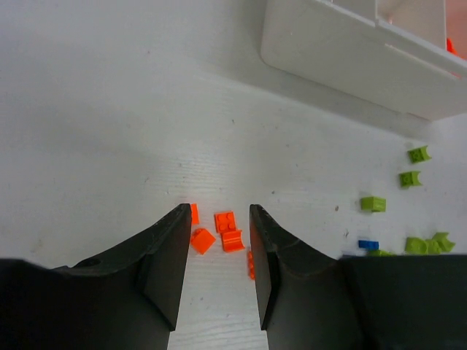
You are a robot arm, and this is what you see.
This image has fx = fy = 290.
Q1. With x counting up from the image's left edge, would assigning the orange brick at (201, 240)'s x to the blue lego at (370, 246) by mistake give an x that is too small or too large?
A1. Too small

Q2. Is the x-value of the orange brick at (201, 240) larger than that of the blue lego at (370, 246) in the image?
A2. No

